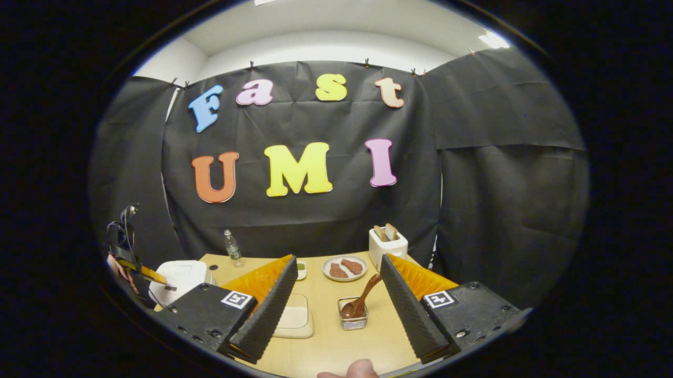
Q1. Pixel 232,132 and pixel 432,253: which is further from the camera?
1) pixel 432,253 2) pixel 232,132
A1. 1)

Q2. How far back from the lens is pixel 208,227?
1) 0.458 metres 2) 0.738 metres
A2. 2)

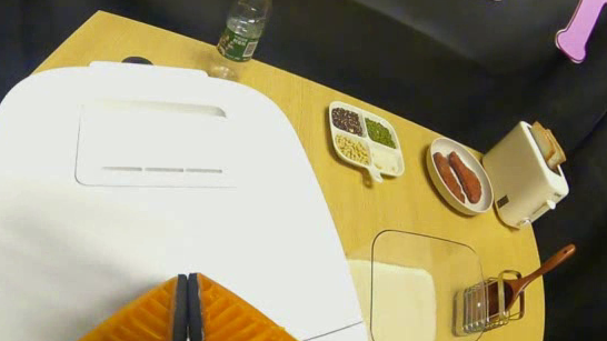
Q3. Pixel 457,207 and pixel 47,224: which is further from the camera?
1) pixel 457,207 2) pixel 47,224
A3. 1)

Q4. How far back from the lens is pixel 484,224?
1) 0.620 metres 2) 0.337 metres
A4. 1)

